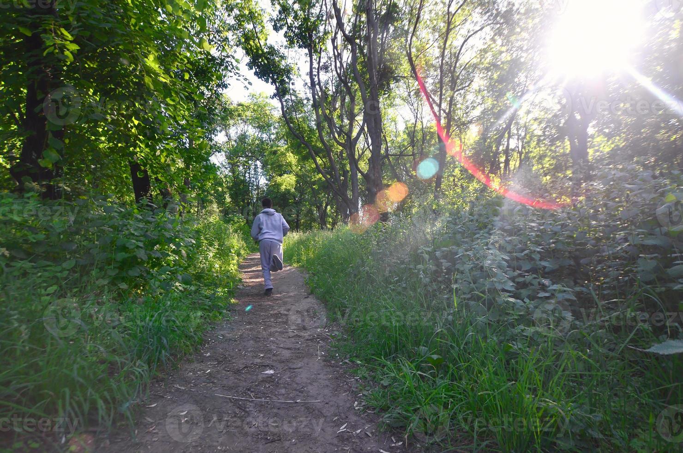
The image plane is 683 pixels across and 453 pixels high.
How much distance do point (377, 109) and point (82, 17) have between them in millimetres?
8066

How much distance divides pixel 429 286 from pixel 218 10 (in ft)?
39.5

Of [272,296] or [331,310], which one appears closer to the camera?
[331,310]

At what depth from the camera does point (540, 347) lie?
249cm

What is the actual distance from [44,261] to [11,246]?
11.3 inches

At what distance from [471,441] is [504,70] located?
53.3 feet

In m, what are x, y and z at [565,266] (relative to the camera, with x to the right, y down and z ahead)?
(2.35, 0.41, 3.36)

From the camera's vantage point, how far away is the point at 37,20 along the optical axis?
376 cm

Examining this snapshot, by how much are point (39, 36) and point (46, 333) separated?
398 cm

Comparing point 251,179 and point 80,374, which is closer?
point 80,374

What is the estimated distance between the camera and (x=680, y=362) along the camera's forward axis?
1974mm

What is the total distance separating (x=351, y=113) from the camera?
16.7m

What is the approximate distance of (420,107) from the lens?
22547mm

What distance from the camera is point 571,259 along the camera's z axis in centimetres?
336

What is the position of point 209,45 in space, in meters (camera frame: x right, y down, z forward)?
(-1.84, -2.51, 4.47)

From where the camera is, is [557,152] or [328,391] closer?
[328,391]

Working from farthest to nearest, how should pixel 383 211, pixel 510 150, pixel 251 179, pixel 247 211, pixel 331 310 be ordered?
pixel 251 179 → pixel 247 211 → pixel 510 150 → pixel 383 211 → pixel 331 310

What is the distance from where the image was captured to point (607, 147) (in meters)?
8.42

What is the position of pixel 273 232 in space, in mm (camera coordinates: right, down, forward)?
(-1589, 146, 7535)

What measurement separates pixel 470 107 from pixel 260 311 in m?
17.3

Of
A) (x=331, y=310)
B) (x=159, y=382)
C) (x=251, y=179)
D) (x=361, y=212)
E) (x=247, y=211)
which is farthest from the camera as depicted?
(x=251, y=179)

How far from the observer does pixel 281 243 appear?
25.3ft

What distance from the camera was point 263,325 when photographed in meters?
4.97
